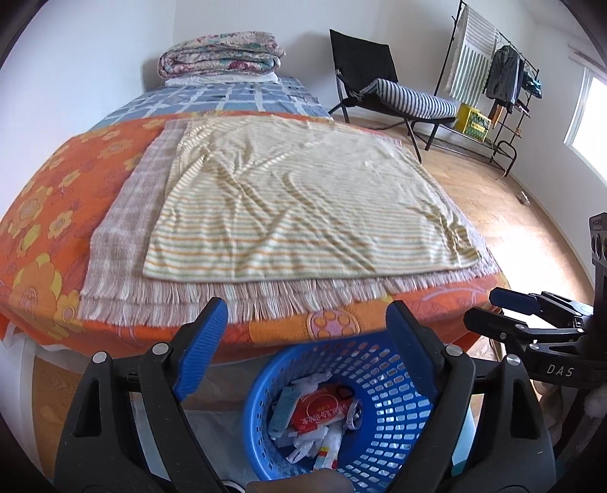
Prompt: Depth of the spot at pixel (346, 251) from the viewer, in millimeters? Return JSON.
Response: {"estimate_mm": 277}

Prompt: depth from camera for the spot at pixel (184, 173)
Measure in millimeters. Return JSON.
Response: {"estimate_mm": 328}

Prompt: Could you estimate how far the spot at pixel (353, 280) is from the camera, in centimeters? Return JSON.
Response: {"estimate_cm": 25.7}

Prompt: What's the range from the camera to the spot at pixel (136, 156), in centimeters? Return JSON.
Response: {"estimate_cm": 37.3}

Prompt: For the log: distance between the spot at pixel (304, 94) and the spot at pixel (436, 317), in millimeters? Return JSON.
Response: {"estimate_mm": 1127}

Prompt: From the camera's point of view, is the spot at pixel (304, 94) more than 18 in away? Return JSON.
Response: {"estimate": true}

